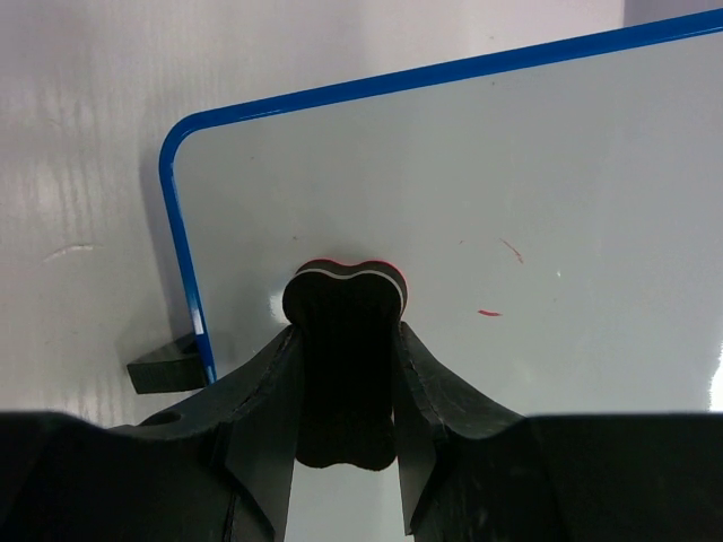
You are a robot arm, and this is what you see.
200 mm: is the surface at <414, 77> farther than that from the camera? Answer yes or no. No.
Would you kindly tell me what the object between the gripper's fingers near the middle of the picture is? It looks like a black eraser with a lobed, bone-like outline.
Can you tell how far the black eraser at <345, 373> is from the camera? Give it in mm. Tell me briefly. Looks like 141 mm.
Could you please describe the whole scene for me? A dark gripper is holding a black eraser over a whiteboard with a blue border. A few small red marks are visible on the board to the right of the eraser. The board is over a pale surface, and a small dark block sits by its left edge.
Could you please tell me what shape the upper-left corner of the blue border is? Smoothly rounded
